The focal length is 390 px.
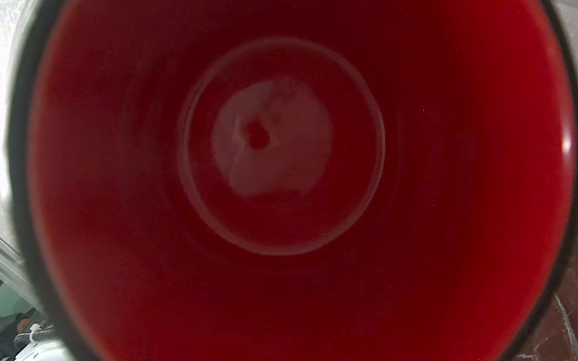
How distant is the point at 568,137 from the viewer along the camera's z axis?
6.2 cm

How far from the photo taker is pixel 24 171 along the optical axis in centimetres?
6.1

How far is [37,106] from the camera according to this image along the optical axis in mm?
61

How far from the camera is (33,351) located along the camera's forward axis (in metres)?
0.40

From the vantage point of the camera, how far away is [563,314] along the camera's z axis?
1.435ft
